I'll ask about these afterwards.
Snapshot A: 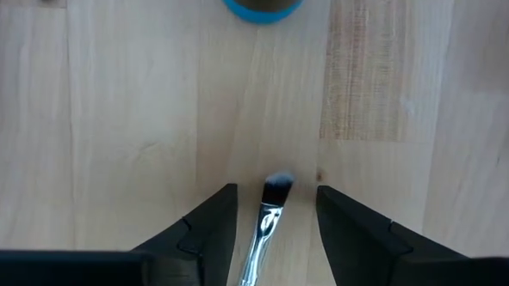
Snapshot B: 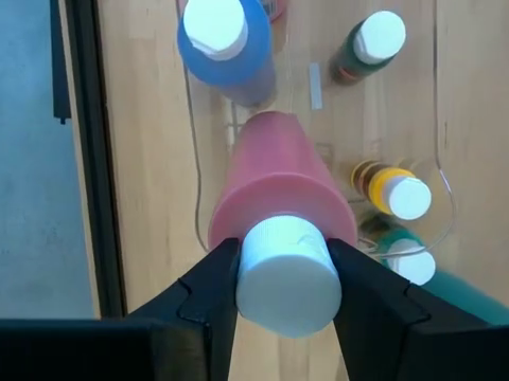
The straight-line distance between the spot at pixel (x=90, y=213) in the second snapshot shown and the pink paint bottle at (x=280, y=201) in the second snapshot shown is 0.273 m.
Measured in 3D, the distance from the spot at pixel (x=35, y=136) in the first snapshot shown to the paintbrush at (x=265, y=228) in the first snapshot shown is 0.078 m.
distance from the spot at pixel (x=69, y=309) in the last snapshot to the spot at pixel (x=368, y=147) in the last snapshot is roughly 1.328 m
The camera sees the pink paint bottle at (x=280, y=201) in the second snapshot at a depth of 0.106 m.
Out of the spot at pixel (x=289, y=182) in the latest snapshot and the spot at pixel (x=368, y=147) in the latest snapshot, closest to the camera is the spot at pixel (x=289, y=182) in the latest snapshot.
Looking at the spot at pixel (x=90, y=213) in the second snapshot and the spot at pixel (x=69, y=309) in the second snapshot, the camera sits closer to the spot at pixel (x=90, y=213) in the second snapshot.
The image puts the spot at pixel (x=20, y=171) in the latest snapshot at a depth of 1.199 m.
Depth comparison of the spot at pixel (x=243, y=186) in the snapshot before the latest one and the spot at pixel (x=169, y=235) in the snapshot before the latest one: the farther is the spot at pixel (x=243, y=186) in the snapshot before the latest one.
